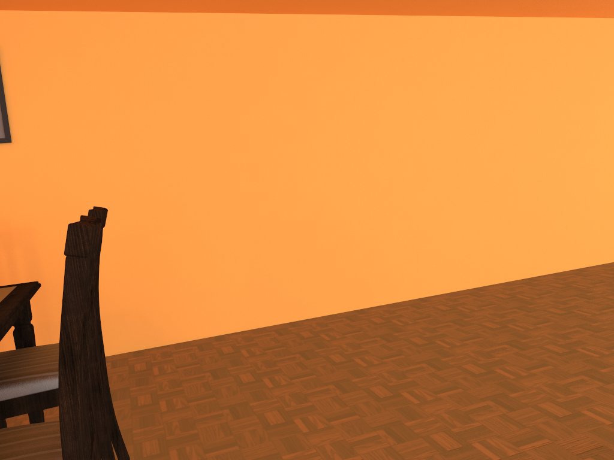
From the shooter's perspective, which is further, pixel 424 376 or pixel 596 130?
pixel 596 130

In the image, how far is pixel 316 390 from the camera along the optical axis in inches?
81.5

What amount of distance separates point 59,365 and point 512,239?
128 inches

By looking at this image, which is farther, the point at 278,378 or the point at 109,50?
the point at 109,50

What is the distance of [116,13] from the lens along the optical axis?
2.63m

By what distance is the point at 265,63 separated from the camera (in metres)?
2.89

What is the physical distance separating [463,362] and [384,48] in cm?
187

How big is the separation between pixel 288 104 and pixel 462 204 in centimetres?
129

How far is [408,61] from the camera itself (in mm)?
3182

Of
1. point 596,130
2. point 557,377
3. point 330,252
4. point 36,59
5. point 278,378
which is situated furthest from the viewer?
point 596,130

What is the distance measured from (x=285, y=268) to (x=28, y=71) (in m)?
1.62

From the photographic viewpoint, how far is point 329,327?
114 inches

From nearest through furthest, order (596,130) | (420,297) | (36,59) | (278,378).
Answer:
(278,378)
(36,59)
(420,297)
(596,130)

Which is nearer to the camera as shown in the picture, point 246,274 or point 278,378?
point 278,378

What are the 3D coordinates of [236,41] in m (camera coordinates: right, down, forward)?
(-0.38, -1.01, 2.83)

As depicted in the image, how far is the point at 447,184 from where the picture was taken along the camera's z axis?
10.9 ft

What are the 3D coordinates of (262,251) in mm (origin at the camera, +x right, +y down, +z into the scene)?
(-246, 119, 2966)

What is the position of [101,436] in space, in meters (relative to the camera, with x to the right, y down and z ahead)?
(-0.52, 0.53, 1.35)

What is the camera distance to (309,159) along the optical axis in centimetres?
302

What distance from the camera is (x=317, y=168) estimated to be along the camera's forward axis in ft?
9.97

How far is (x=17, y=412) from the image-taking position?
1.28 metres

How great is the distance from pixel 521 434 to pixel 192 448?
3.36 ft

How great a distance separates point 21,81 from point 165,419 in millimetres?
1720
